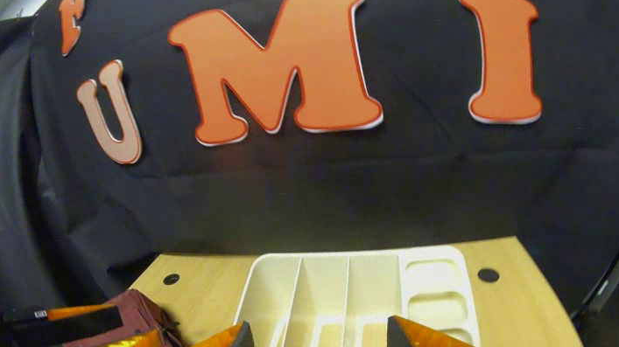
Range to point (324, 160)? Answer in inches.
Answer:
Looks like 20.9 inches.
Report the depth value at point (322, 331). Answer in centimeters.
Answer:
44.8 centimeters or so.
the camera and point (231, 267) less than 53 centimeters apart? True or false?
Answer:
False.
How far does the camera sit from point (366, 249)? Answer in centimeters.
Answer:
Around 63.9 centimeters.
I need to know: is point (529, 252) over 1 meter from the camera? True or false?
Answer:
False.
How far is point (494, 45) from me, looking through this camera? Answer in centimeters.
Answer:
36.5 centimeters.
